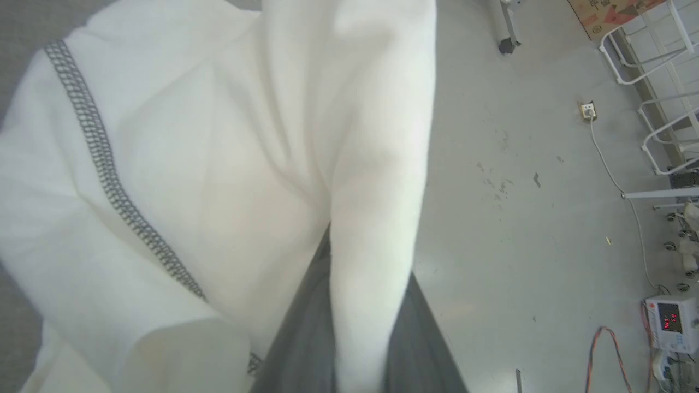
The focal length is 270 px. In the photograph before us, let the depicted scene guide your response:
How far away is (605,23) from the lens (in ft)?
5.246

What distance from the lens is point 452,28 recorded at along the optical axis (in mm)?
926
